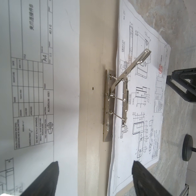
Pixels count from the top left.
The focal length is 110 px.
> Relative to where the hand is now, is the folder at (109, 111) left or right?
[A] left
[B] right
B
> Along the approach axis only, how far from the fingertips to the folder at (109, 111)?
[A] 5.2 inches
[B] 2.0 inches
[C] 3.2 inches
C
